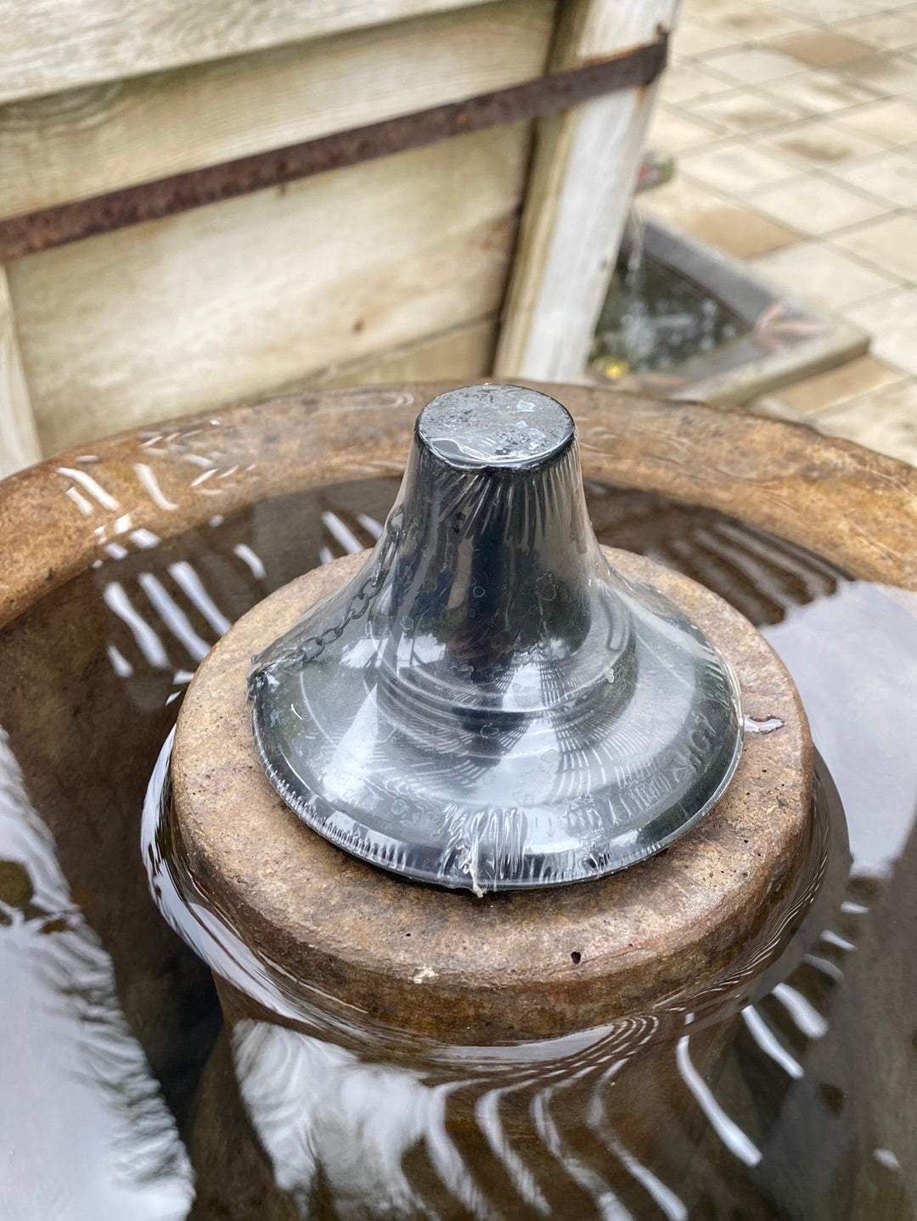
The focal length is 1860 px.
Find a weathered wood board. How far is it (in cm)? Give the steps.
Position in the image: (267, 286)
Endpoints: (25, 367), (520, 198)
Size in pixels = sqrt((520 - 25)^2 + (367 - 198)^2) = 523 px
True size: about 27.9 cm
Depth = focal length * true size / size in pixels = 1860 * 27.9 / 523 = 99.2 cm
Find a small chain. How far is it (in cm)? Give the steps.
Position in the image: (356, 599)
Endpoints: (267, 668), (403, 509)
Size in pixels = sqrt((403 - 267)^2 + (668 - 509)^2) = 209 px
True size: about 6.7 cm
Depth = focal length * true size / size in pixels = 1860 * 6.7 / 209 = 59.6 cm
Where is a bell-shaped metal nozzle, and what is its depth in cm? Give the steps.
Position in the image: (495, 675)
Endpoints: (440, 397), (538, 884)
Size in pixels = sqrt((538 - 440)^2 + (884 - 397)^2) = 497 px
True size: about 15.4 cm
Depth = focal length * true size / size in pixels = 1860 * 15.4 / 497 = 57.6 cm
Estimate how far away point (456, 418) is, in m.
0.575
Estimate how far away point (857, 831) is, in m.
0.626
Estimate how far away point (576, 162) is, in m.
1.036
